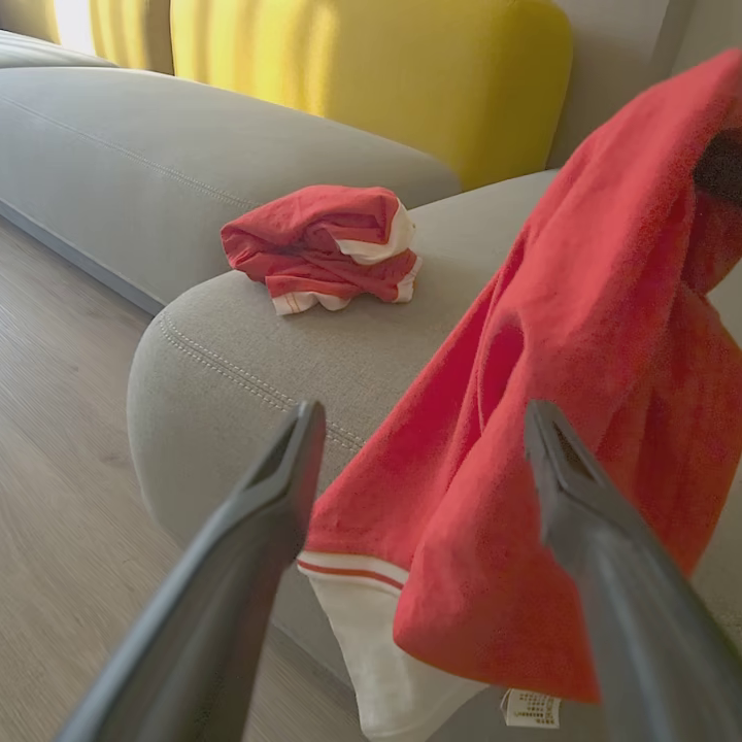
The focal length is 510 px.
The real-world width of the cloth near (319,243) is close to 0.100 m.
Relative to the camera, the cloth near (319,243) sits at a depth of 0.420 m.
